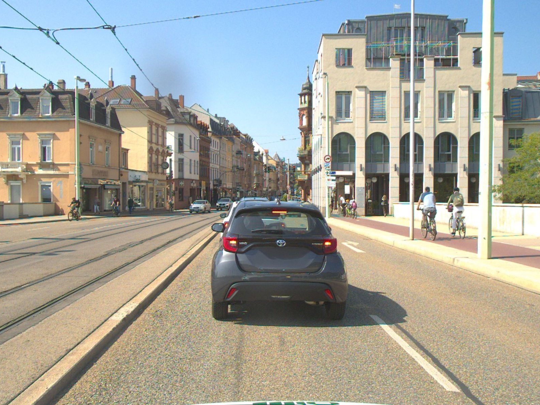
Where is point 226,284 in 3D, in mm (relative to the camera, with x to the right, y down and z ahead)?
(-522, 948, 6590)

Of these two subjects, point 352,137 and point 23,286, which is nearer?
point 23,286

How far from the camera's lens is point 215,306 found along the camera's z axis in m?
6.72

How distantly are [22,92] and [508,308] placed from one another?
50.9m

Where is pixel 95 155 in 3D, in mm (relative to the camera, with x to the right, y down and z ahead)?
(-16662, -4261, 51842)

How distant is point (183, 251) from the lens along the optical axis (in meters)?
14.7

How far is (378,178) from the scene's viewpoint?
2162 inches

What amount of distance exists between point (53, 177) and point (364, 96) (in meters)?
27.8

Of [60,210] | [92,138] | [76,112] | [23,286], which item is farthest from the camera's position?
[92,138]

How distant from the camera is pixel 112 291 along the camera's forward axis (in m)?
8.58

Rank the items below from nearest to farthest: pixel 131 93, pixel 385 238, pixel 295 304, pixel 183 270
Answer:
pixel 295 304 < pixel 183 270 < pixel 385 238 < pixel 131 93

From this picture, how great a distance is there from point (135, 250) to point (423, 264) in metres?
8.00

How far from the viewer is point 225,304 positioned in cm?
677

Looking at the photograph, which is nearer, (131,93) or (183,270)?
(183,270)

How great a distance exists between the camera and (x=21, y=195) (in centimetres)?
4798

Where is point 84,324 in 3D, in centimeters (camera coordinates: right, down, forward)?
(-213, 134, 628)

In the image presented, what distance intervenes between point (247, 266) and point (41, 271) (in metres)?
6.22

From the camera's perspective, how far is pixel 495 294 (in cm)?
925

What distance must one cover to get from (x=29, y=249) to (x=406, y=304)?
12015mm

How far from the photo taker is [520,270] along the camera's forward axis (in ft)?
35.2

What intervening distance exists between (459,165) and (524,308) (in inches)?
1560

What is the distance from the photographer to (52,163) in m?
47.6
